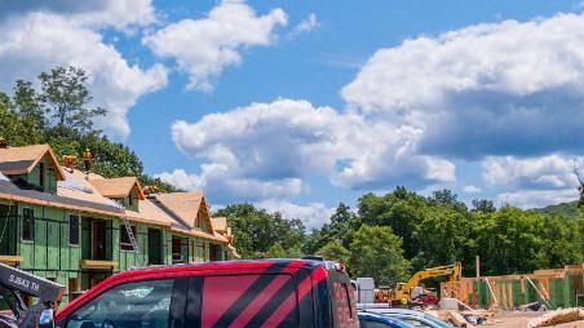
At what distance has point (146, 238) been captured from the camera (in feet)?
141

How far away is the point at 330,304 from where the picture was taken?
19.9 feet

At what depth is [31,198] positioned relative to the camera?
102 ft

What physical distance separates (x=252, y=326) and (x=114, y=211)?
33.0 meters

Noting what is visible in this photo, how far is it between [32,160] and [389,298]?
101ft

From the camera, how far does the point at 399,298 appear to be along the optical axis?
51810mm

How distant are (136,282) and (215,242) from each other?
50.2 m

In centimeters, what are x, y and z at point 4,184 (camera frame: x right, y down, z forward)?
(-1190, 79, 3099)

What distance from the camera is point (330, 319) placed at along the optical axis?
600cm

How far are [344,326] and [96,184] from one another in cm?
3857

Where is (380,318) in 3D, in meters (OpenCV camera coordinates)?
(1.50, 2.69, 13.81)

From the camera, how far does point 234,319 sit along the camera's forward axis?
20.0 ft

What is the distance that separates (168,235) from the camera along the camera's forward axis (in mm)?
47148

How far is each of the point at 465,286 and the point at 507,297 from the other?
7440 millimetres

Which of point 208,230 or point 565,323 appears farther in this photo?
point 208,230

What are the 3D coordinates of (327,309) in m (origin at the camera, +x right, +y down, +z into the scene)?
(0.26, 1.12, 6.02)

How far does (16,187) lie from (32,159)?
1772mm

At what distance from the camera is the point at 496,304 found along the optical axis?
2149 inches

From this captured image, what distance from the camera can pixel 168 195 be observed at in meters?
54.3
